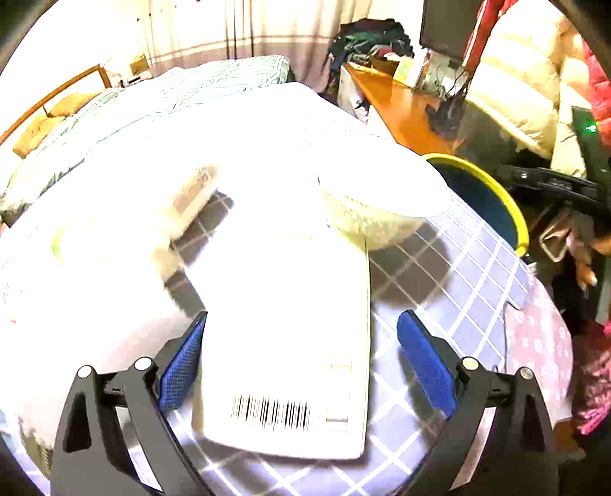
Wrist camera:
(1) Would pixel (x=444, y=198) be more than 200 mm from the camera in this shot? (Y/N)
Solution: N
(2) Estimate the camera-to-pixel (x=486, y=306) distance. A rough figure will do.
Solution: 136 mm
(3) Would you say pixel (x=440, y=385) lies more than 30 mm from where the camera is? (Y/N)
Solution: Y
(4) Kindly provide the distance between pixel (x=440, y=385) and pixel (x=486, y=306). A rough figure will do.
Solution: 118 mm
